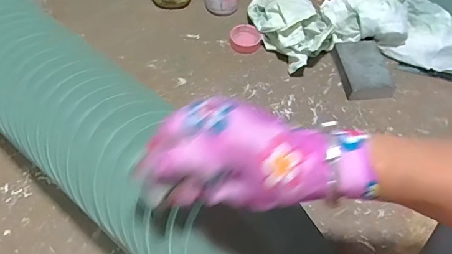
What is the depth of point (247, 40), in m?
0.59
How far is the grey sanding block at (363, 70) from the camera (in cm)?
56.7
